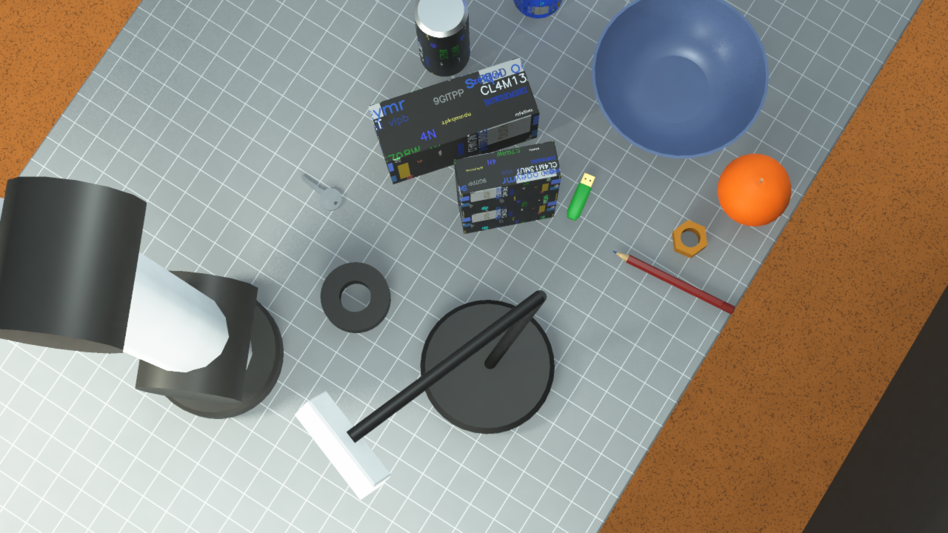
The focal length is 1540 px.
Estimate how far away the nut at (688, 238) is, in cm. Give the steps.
True span ≈ 3.7 cm
Edge pixels: (672, 231), (706, 246)
Span in pixels = sqrt((706 - 672)^2 + (246 - 231)^2) = 37 px
Distance = focal length * true span / span in pixels = 1540 * 3.7 / 37 = 154.0 cm
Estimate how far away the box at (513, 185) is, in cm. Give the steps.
True span ≈ 9.7 cm
Edge pixels: (457, 197), (560, 177)
Span in pixels = sqrt((560 - 457)^2 + (197 - 177)^2) = 105 px
Distance = focal length * true span / span in pixels = 1540 * 9.7 / 105 = 142.3 cm
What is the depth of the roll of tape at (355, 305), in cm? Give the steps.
True span ≈ 7.2 cm
Edge pixels: (355, 262), (355, 332)
Span in pixels = 332 - 262 = 70 px
Distance = focal length * true span / span in pixels = 1540 * 7.2 / 70 = 158.4 cm
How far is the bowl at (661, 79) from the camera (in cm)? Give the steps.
True span ≈ 17.7 cm
Edge pixels: (592, 79), (768, 79)
Span in pixels = 768 - 592 = 176 px
Distance = focal length * true span / span in pixels = 1540 * 17.7 / 176 = 154.9 cm
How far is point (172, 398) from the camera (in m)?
1.525
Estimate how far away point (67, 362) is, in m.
1.567
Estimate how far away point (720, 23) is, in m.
1.588
